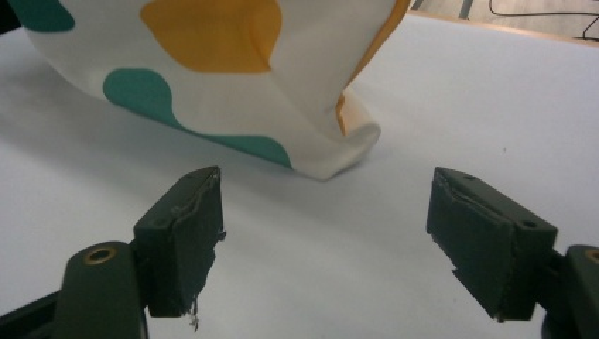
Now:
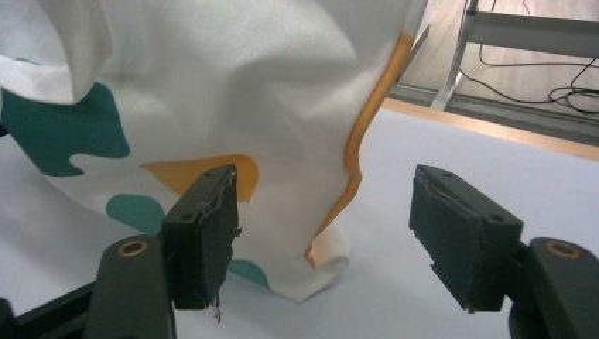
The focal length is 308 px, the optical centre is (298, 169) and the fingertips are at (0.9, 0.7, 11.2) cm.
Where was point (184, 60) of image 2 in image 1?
out of view
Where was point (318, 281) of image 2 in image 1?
[345, 157]
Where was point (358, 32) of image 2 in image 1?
out of view
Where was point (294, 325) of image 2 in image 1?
[318, 202]
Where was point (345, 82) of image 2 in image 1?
out of view
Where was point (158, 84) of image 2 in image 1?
out of view
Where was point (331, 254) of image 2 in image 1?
[362, 121]
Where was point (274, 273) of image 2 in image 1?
[295, 147]
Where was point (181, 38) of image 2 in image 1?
out of view
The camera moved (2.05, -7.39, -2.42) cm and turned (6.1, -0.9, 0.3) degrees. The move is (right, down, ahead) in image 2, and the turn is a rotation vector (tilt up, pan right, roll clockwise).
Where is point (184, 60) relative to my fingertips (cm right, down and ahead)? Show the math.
Same point in image 1: out of view, so can't triangulate
Depth ≈ 13.7 cm
Right of the camera = (x - centre x) · depth / focal length = (184 - 298) · 13.7 / 308 = -5.1 cm
Down from the camera = (y - centre y) · depth / focal length = (60 - 169) · 13.7 / 308 = -4.8 cm
Offset = (right, down, depth) - fingertips = (-5.1, -4.8, 13.7) - (0.9, 0.7, 11.2) = (-6.0, -5.5, 2.5) cm
Between the fingers? no
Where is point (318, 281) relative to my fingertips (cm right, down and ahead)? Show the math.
Same point in image 1: (345, 157)
Lens distortion: small
With the camera's turn undone = (345, 157) rotated by (-6.1, 0.9, -0.3) degrees = (350, 190)
Shift in y = 190 - 281 = -91 px
Pixels from centre = 190 - 169 = 21 px
Depth = (focal length · move down - pixels from centre · move ahead) / shift = (308 · (-7.39) - 21 · (-2.42)) / (-91) = (-2276.12 - (-50.82)) / (-91) = -2225.3 / (-91) = 24.5 cm
Right of the camera = (x - centre x) · depth / focal length = (318 - 298) · 24.5 / 308 = 1.6 cm
Down from the camera = (y - centre y) · depth / focal length = (281 - 169) · 24.5 / 308 = 8.9 cm
Offset = (right, down, depth) - fingertips = (1.6, 8.9, 24.5) - (0.9, 0.7, 11.2) = (0.7, 8.2, 13.3) cm
Between the fingers? no
